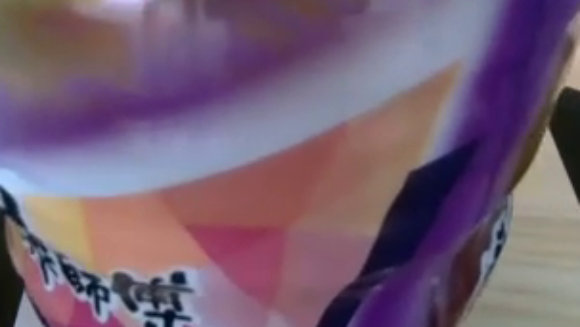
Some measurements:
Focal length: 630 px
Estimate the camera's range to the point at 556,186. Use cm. 26.9
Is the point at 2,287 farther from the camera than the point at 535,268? nope
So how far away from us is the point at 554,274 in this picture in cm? 23.7
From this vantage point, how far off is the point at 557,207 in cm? 26.1
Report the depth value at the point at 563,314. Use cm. 22.4
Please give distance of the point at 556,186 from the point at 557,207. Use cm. 1.1
